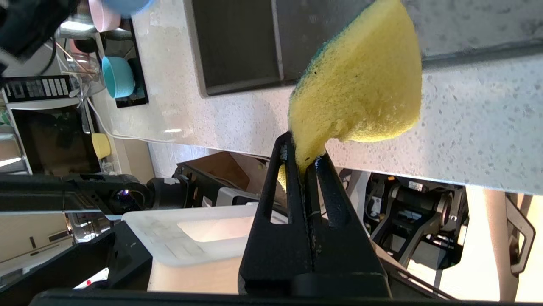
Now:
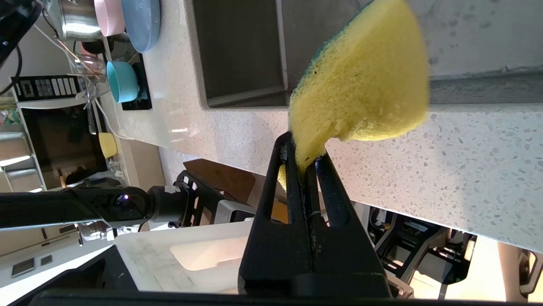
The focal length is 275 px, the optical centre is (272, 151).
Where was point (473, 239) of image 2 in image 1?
[465, 225]
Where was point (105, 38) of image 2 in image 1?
[98, 36]
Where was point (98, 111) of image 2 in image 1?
[90, 111]
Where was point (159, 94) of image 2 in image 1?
[156, 89]
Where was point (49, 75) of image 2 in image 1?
[40, 75]
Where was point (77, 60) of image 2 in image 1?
[70, 59]
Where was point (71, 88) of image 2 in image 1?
[62, 89]
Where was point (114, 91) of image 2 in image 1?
[110, 86]
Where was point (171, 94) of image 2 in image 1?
[169, 85]
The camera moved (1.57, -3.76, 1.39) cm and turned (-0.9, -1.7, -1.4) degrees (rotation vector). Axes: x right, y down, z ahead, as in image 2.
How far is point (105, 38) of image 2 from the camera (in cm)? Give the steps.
Match in image 1: (98, 36)
Lens distortion: small
With the camera's turn undone = (98, 36) rotated by (0.9, 1.7, 1.4) degrees = (111, 29)
Parallax in y = 29 - 38 = -9 px, too small to triangulate
Depth ≈ 104.0 cm
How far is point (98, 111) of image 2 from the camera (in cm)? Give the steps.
Match in image 1: (90, 111)
Lens distortion: small
With the camera's turn undone = (90, 111) rotated by (0.9, 1.7, 1.4) degrees = (102, 103)
Parallax in y = 103 - 111 = -8 px, too small to triangulate
Depth ≈ 129.6 cm
